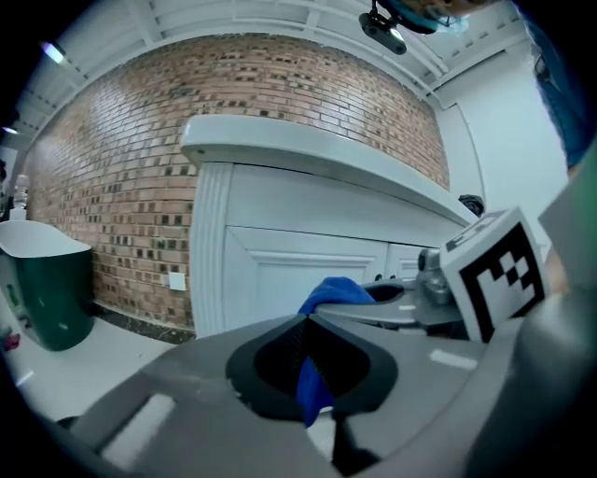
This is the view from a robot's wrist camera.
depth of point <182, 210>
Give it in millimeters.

About 538mm.

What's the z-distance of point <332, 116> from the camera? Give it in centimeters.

67.1cm or so.

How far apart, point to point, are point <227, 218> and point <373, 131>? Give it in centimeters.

About 108.7cm apart.

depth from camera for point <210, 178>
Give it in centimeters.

16.9cm.

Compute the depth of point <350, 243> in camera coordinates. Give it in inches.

The camera is 9.0in from point <350, 243>.

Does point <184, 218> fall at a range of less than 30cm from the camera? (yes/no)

No

